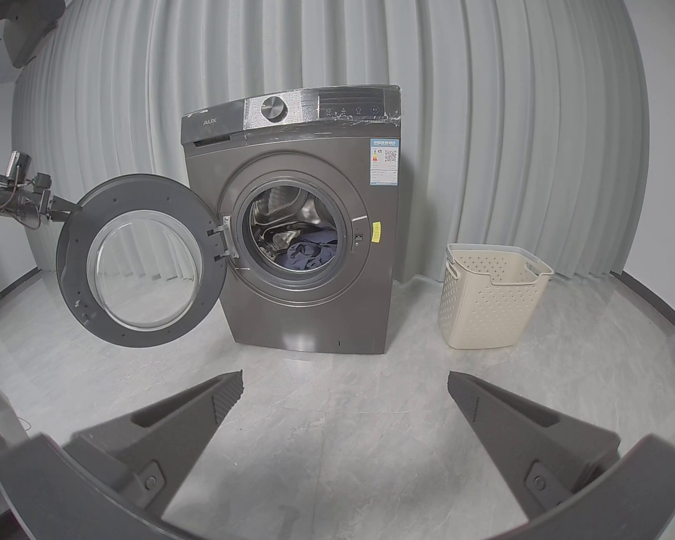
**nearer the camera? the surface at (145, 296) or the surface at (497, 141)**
When the surface at (145, 296) and the surface at (497, 141) are compared by distance to the camera, the closer is the surface at (497, 141).

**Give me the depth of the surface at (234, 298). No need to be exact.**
The surface at (234, 298) is at a depth of 29 in.

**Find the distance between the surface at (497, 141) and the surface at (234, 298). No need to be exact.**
The surface at (234, 298) lies at a distance from the surface at (497, 141) of about 54 in.

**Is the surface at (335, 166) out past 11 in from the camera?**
yes

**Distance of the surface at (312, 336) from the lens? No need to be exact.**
Seen from the camera, the surface at (312, 336) lies at a depth of 30 in.

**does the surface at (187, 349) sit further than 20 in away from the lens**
yes

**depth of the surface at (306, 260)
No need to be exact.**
From where the picture was taken, the surface at (306, 260) is about 30 in away.

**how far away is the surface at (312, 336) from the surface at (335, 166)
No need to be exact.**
Between the surface at (335, 166) and the surface at (312, 336), the distance is 22 in.

